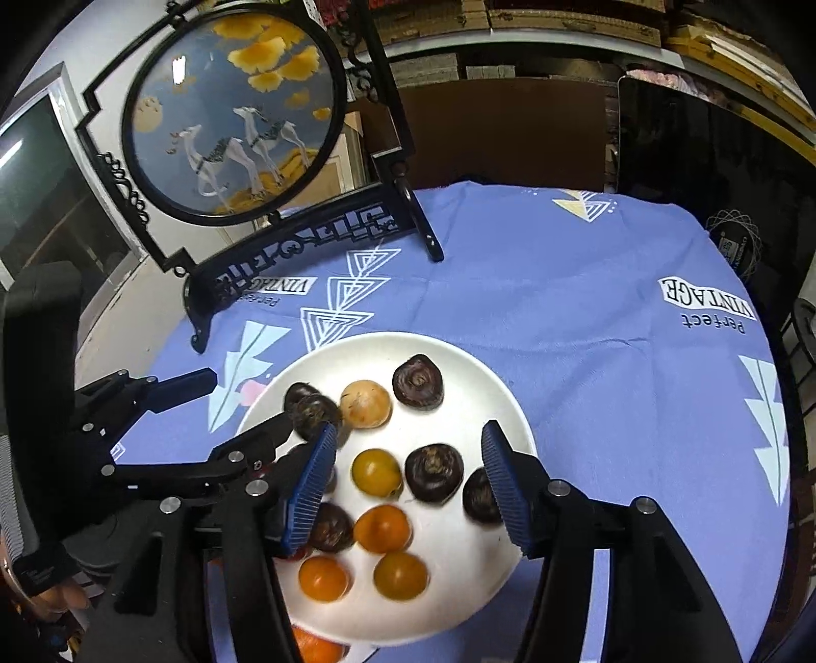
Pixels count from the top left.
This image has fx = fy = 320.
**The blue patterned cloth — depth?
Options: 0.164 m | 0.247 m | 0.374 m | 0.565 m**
0.247 m

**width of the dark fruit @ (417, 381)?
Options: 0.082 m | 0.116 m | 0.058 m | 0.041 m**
0.041 m

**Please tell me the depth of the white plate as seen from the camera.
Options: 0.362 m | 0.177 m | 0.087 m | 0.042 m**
0.177 m

